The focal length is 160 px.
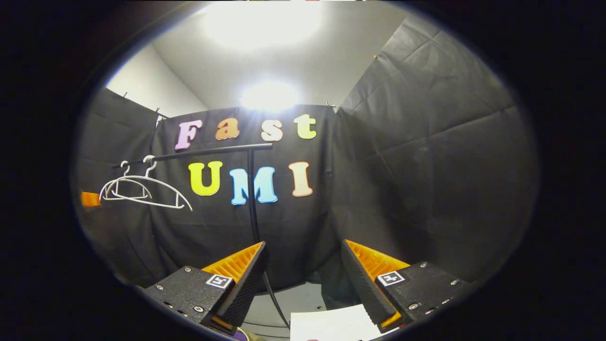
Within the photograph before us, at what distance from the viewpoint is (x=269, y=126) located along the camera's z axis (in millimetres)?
1233

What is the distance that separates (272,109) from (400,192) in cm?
127.2

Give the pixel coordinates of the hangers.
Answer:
[142, 191]

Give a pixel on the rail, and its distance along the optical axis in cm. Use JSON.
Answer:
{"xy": [199, 152], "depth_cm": 36.7}

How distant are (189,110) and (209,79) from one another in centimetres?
76.6

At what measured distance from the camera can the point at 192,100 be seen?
2027 mm

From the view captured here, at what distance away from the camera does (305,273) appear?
1.190 metres

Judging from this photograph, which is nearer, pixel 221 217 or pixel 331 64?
pixel 221 217

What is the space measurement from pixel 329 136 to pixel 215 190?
3.554ft

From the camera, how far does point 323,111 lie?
1347mm

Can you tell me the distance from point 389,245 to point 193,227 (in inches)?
53.07

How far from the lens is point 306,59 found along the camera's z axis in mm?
1767

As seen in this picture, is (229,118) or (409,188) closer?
(409,188)

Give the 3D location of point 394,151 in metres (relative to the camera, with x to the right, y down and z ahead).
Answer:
(0.373, -0.106, 0.545)

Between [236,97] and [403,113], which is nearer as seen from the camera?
[403,113]

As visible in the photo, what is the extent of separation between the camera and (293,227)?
1.122 meters

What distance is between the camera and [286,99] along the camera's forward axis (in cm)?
303.5

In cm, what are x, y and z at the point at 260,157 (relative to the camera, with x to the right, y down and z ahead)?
(-35.3, -14.7, 116.4)

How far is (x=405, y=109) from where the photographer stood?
41.9 centimetres
